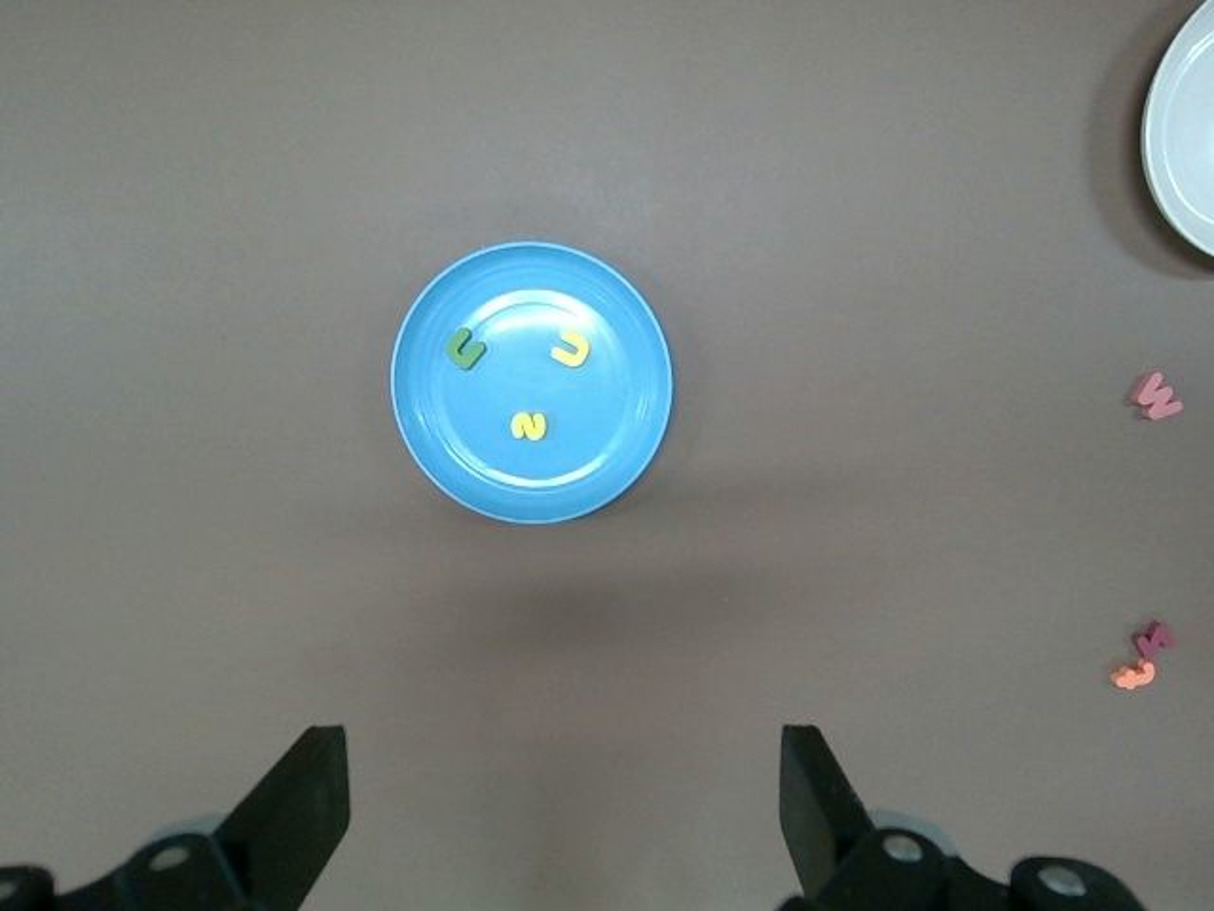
Any idea how wide the blue plate located at (533, 388) is? No need to be exact.
Something like 197 mm.
